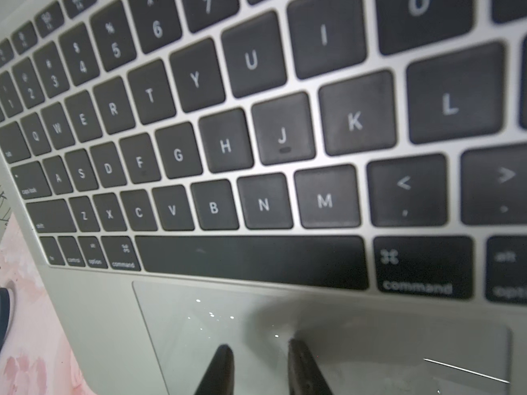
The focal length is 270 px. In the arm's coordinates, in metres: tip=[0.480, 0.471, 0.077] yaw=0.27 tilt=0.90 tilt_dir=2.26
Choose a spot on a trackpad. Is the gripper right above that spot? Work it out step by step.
Trackpad: pixel (398, 344)
Going straight down, the gripper lands at: (270, 355)
Gap right in the picture ≈ 0.045 m
Gap up in the picture ≈ 0.006 m
Picture right, in the arm's axes = (cos(yaw), sin(yaw)) = (cos(0.27), sin(0.27)) = (0.964, 0.267)
Picture up, in the arm's axes = (-sin(yaw), cos(yaw)) = (-0.267, 0.964)
Move = gap right × picture right + gap up × picture up = 0.045 × (0.964, 0.267) + 0.006 × (-0.267, 0.964) = (0.042, 0.018) m
Goal = tip + move = (0.480, 0.471) + (0.042, 0.018) = (0.522, 0.489) m
Distance to move = √(0.042² + 0.018²) = 0.046 m
Lined up (within 0.02 m)? 0.046 ≥ 0.02, so no
